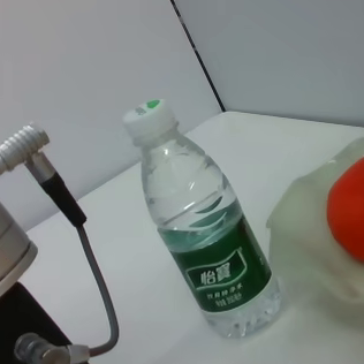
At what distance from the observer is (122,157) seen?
985 millimetres

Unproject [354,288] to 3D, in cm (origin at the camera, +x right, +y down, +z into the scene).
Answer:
(12.1, 7.5, 48.3)

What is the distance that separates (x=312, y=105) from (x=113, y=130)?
29.3 centimetres

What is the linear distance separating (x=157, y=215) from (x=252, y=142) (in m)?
0.404

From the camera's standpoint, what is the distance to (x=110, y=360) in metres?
0.560

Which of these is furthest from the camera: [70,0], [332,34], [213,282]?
[70,0]

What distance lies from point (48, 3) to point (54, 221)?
0.904 feet

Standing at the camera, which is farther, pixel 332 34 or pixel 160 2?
pixel 160 2

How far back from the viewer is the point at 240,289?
0.482 metres

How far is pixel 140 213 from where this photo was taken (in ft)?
2.672

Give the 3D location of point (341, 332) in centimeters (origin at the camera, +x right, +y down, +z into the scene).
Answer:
(10.6, 10.0, 45.7)

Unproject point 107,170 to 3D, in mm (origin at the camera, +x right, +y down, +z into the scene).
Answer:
(-102, -17, 980)

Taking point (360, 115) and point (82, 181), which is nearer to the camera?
point (360, 115)

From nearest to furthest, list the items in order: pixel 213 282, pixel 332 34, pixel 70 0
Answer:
pixel 213 282
pixel 332 34
pixel 70 0

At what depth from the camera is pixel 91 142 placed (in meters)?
0.963

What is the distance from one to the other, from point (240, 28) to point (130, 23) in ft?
0.556

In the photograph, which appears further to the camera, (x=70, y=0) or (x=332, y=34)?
(x=70, y=0)

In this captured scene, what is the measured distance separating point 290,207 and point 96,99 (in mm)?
485

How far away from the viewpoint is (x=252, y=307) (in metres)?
0.489

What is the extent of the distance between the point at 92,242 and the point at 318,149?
27.3 centimetres

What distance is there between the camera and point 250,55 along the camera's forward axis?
2.874ft

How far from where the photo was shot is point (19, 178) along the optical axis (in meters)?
0.936

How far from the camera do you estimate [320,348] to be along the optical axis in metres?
0.453
